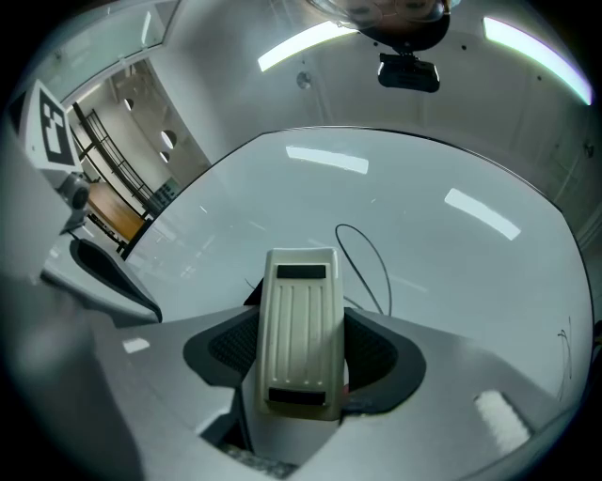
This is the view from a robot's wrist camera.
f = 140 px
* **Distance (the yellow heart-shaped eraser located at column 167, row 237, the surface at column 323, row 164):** not in this picture
* **cream plastic whiteboard eraser position in the image:** column 301, row 330
